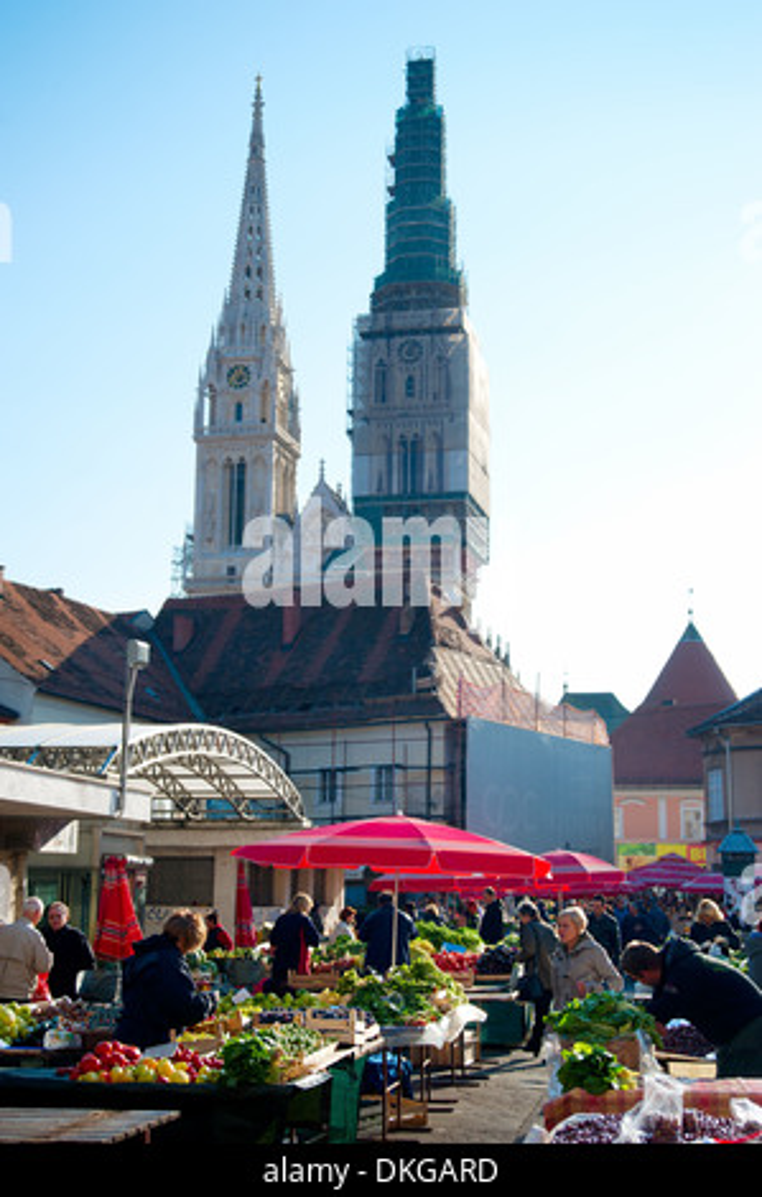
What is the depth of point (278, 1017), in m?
9.79
